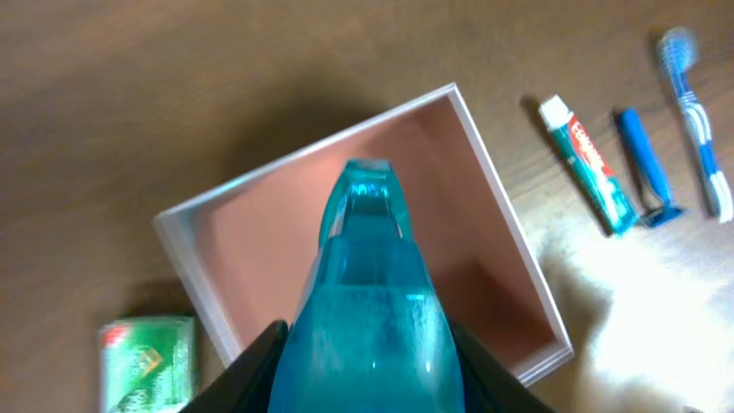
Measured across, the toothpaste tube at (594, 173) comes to 2.5 cm.
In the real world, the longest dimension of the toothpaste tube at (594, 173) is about 14.4 cm.
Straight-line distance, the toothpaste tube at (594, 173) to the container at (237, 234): 31.5 cm.
